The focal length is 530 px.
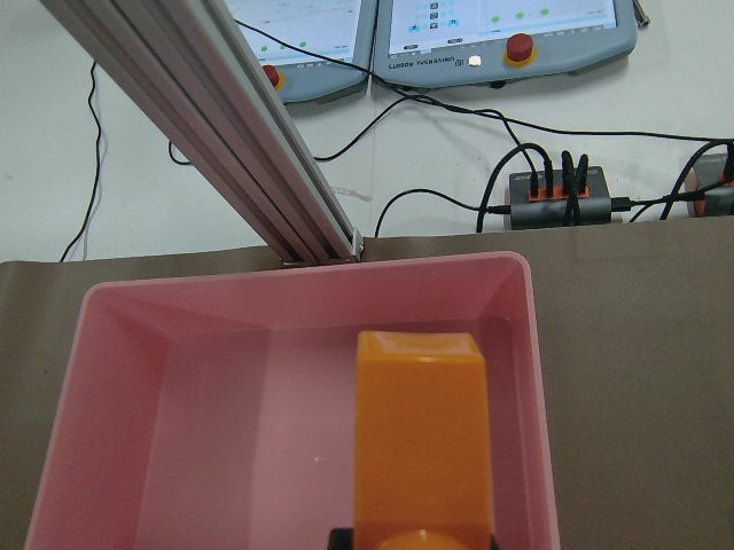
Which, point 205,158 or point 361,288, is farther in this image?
point 361,288

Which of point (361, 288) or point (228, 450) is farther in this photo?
point (228, 450)

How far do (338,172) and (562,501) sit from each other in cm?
43.4

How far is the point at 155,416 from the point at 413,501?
0.401 m

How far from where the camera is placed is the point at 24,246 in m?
0.727

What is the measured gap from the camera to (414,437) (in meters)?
0.113

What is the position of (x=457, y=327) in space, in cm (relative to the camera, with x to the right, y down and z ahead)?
(7.1, 4.3, 42.4)

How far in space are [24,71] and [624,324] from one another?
988 mm

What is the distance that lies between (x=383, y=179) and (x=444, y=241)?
0.637 ft

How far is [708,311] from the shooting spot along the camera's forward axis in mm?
386

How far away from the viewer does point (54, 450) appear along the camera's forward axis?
1.169 feet

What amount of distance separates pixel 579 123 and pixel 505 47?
0.410 ft

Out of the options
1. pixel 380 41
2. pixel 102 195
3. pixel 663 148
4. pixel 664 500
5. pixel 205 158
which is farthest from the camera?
pixel 102 195

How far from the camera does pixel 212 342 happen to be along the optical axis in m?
0.471

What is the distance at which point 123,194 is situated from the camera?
0.721 meters

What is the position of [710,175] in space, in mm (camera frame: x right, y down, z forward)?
(325, -93, 502)

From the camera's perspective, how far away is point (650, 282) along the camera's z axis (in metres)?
0.403

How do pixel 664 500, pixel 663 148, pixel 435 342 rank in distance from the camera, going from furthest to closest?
1. pixel 663 148
2. pixel 664 500
3. pixel 435 342

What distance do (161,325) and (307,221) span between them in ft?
0.569

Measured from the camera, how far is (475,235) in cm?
45.4

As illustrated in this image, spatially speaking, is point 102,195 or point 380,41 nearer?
point 380,41

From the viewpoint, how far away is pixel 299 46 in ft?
2.304

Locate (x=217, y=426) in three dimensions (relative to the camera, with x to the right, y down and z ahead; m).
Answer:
(-0.125, 0.127, 0.439)
